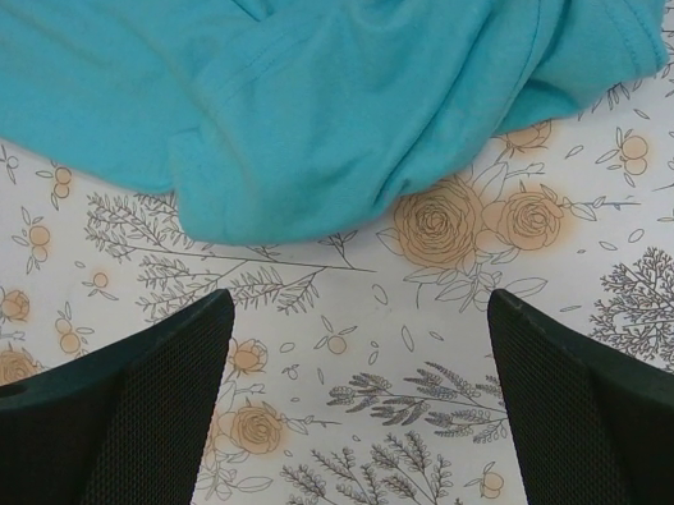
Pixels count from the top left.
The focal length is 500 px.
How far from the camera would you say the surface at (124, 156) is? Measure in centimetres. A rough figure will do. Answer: roughly 26 centimeters
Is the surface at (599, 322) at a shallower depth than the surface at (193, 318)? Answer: nope
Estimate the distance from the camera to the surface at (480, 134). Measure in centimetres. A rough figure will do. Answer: roughly 19 centimeters
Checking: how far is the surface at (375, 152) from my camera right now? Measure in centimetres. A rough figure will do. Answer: roughly 20 centimeters
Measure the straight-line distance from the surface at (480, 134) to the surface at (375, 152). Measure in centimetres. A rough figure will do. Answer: roughly 4 centimeters
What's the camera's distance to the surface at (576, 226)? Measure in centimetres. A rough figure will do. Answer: roughly 21 centimeters
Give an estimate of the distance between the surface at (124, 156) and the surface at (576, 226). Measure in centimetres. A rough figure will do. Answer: roughly 22 centimeters
